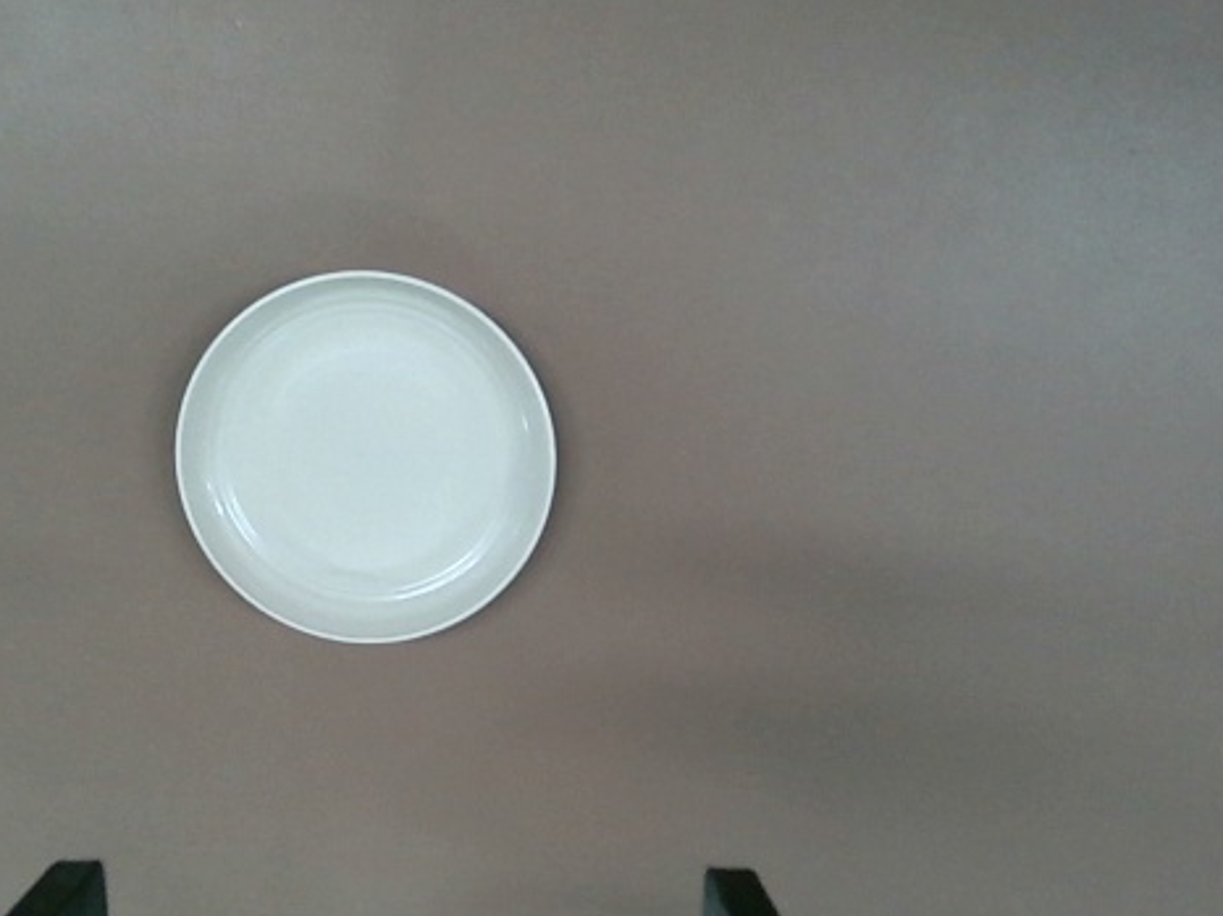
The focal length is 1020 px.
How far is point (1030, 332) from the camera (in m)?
0.542
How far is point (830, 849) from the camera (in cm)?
61.9
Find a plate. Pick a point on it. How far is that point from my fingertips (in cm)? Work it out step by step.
Where the fingertips would meet: pixel (414, 891), depth ~ 16.4 cm
Plate: pixel (366, 444), depth ~ 55.0 cm
Forward = object depth - fingertip depth = 55.0 - 16.4 = 38.6 cm
Right of the fingertips ~ -5.2 cm
Down from the fingertips ~ -10.1 cm
Total distance = sqrt(forward**2 + right**2 + down**2) = sqrt(38.6**2 + (-5.2)**2 + (-10.1)**2) = 40.2 cm
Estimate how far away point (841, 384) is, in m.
0.549
